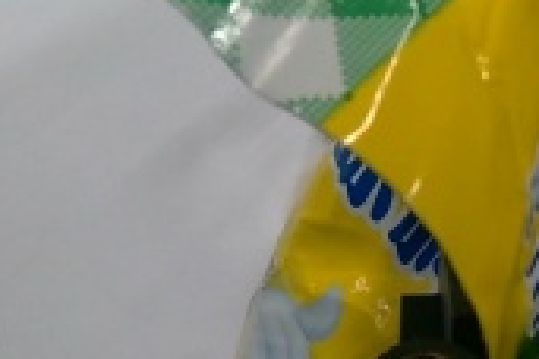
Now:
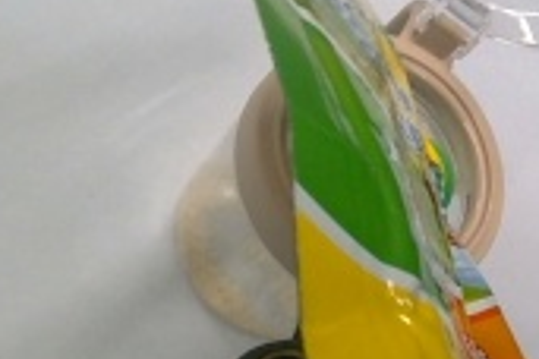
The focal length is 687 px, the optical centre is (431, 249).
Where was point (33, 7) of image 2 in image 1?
[161, 97]
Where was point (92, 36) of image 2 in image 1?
[204, 107]
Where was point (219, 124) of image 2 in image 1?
[306, 148]
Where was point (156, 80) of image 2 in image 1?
[254, 127]
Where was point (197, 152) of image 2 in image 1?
[294, 170]
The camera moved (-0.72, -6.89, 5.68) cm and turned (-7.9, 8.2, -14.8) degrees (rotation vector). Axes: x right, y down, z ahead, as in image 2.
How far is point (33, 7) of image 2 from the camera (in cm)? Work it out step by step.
In image 1: (161, 97)
Lens distortion: small
With the camera's turn undone = (161, 97) rotated by (7.9, -8.2, 14.8) degrees = (92, -106)
Parallax in y = -106 - 7 = -113 px
Pixels from centre = -106 - 249 = -355 px
Depth = (focal length · move down - pixels from centre · move ahead) / parallax = (687 · (-6.89) - (-355) · 5.68) / (-113) = (-4733.43 - (-2016.4)) / (-113) = -2717.03 / (-113) = 24.0 cm
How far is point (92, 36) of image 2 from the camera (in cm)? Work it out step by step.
In image 1: (204, 107)
Lens distortion: small
With the camera's turn undone = (204, 107) rotated by (7.9, -8.2, 14.8) degrees = (139, -80)
Parallax in y = -80 - 36 = -116 px
Pixels from centre = -80 - 249 = -329 px
Depth = (focal length · move down - pixels from centre · move ahead) / parallax = (687 · (-6.89) - (-329) · 5.68) / (-116) = (-4733.43 - (-1868.72)) / (-116) = -2864.71 / (-116) = 24.7 cm
